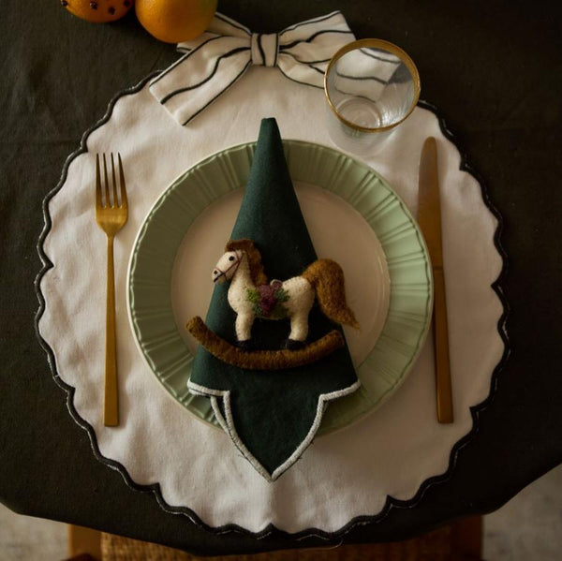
the gold knife @ (435, 255) distance from lens (cm): 59
max dimension of the gold fork @ (110, 228) (cm): 22
breadth of the white scalloped placemat @ (200, 446) (cm): 38
